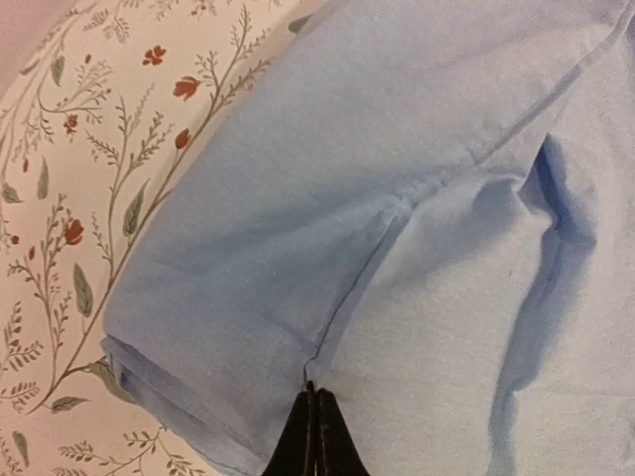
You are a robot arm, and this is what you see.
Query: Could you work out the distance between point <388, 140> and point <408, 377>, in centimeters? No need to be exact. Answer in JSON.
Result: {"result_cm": 10}
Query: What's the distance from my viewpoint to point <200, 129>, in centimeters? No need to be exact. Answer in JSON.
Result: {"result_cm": 16}
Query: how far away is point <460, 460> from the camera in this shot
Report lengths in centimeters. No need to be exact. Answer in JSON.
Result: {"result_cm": 12}
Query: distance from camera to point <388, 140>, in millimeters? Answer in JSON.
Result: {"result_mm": 133}
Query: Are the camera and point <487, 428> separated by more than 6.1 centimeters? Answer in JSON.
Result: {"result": true}
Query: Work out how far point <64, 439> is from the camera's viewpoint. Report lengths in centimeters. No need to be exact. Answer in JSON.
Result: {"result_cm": 15}
